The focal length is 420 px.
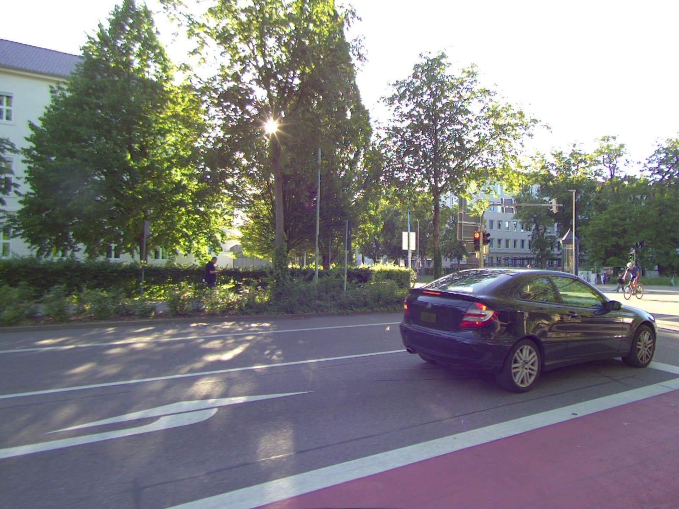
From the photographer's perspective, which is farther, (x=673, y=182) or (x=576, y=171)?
(x=576, y=171)

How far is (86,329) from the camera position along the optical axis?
379 inches

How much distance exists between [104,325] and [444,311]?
8699mm

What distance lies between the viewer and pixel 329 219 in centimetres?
2508

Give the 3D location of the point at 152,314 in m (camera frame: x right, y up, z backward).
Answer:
(-5.16, -1.59, -11.76)

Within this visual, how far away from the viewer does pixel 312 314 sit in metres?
13.2

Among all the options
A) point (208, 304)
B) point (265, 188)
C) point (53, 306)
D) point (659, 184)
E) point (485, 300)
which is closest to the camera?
point (485, 300)

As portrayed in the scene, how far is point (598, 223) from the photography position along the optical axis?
47313 millimetres

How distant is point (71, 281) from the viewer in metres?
16.0

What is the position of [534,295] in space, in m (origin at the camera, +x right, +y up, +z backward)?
(2.67, -0.53, -5.60)

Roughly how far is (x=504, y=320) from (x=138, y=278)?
51.3 ft

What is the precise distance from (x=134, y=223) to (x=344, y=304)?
12.5m

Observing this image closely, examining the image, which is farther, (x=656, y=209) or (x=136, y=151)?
(x=656, y=209)

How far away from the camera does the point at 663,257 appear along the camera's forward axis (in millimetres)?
44880

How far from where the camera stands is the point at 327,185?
23.5 meters

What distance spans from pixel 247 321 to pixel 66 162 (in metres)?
10.9

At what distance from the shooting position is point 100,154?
17058mm

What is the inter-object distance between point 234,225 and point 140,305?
1307cm

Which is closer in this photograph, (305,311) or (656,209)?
(305,311)

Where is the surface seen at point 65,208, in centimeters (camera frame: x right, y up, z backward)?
(-1101, 177, -1729)

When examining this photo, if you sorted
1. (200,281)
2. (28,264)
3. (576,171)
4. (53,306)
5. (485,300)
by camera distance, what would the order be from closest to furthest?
(485,300)
(53,306)
(28,264)
(200,281)
(576,171)

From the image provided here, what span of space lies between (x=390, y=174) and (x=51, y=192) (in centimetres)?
1348

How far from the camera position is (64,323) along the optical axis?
10411mm
